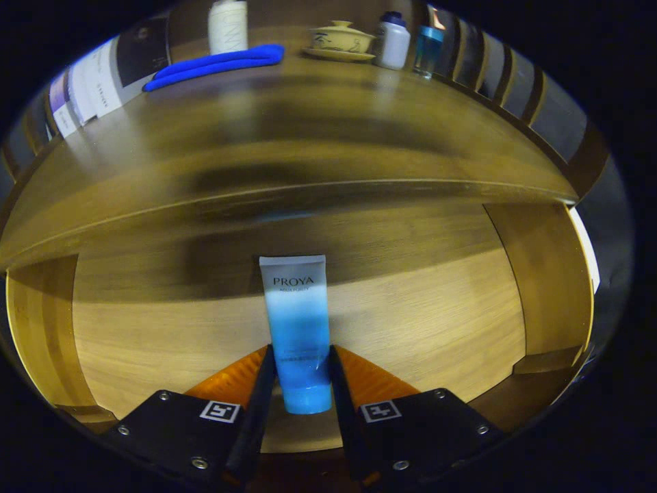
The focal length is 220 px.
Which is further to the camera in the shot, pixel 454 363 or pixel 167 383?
pixel 454 363

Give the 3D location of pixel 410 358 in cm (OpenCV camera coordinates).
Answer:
(6.7, 9.8, 14.6)

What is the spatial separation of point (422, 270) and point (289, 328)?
11.7 cm

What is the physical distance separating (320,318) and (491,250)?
0.659 ft

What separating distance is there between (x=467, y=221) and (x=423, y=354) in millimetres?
155

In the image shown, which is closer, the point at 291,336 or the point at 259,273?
the point at 291,336

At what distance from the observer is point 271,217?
6.89 inches

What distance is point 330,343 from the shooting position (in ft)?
0.481

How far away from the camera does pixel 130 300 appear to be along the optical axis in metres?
0.129

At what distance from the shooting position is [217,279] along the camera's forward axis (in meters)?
0.150

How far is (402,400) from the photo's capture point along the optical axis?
0.068 meters

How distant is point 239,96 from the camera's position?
0.803 ft

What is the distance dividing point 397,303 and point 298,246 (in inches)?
3.58

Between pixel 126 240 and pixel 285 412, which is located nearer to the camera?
pixel 285 412

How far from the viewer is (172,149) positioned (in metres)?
0.193

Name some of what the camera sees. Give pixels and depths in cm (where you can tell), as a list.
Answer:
- open wooden drawer (426,322): 15.8 cm
- countertop (280,157)
- saucer (337,56)
- blue glass (428,52)
- white-and-blue tube (296,322): 13.0 cm
- white bottle (227,27)

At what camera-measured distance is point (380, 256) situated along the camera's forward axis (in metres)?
0.173

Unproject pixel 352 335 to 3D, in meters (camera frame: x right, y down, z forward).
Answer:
(0.019, 0.073, 0.150)
